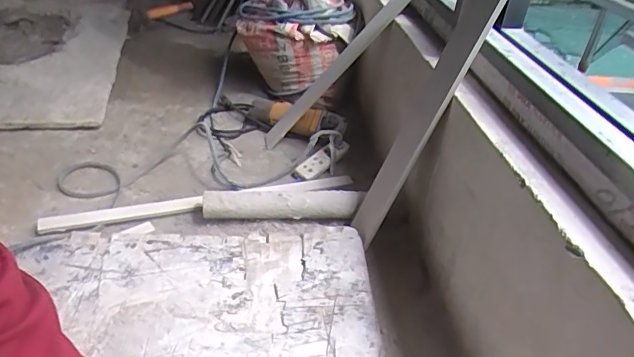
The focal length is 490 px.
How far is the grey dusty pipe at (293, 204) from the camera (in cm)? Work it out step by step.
Edges: (202, 205), (359, 204)
True span ≈ 28.7 cm
Span in pixels = √((359 - 202)² + (205 - 204)²) = 157 px
Distance = focal length × true span / span in pixels = 490 × 28.7 / 157 = 89.6 cm
